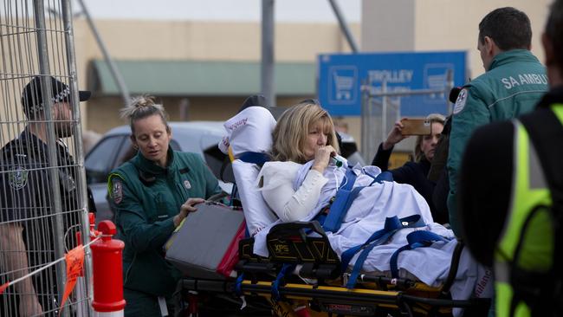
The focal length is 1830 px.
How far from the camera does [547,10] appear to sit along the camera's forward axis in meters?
4.76

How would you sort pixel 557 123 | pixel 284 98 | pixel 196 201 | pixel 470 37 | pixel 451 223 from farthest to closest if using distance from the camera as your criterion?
pixel 284 98 > pixel 470 37 > pixel 196 201 > pixel 451 223 > pixel 557 123

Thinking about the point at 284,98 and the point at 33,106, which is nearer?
the point at 33,106

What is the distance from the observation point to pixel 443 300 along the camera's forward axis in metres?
8.05

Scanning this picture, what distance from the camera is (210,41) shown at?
6969cm

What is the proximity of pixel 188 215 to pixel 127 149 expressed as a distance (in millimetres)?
9960

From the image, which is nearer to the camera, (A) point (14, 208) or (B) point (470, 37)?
(A) point (14, 208)

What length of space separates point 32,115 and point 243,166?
1698 mm

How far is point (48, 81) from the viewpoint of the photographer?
8.55 m

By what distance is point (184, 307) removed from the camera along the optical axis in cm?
1013

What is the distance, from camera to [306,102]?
1057 cm

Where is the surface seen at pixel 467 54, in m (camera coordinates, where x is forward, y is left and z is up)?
(22.16, -2.25, 1.26)

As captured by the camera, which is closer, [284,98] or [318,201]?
[318,201]

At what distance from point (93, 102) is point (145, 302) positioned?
5640 centimetres

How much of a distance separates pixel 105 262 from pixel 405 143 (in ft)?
31.6

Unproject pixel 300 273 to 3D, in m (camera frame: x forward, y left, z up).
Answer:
(9.05, -0.09, -0.57)

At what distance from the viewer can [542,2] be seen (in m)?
31.8

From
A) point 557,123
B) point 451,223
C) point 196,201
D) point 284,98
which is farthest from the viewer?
point 284,98

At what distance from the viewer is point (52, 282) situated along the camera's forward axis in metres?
8.74

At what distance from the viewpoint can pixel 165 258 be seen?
10.6 m

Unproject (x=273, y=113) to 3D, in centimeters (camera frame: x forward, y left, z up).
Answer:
(1122, 5, 28)

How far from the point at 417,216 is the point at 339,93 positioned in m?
15.8

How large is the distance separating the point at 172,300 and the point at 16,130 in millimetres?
2513
